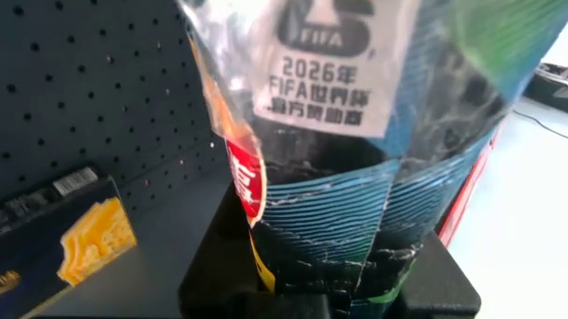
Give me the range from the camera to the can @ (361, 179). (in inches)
Close to 1.9 in.

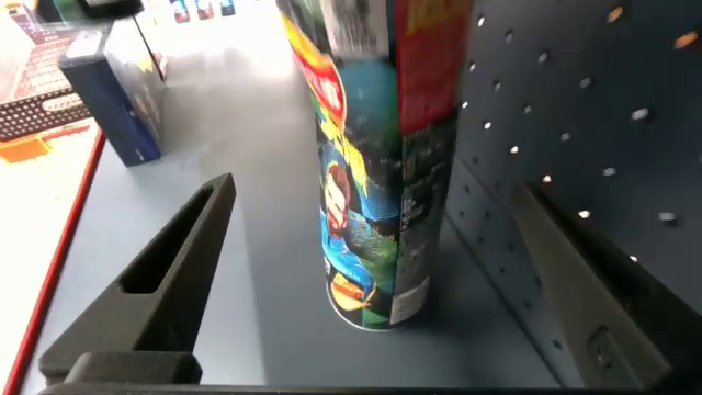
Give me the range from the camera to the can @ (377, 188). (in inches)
Close to 5.3 in.

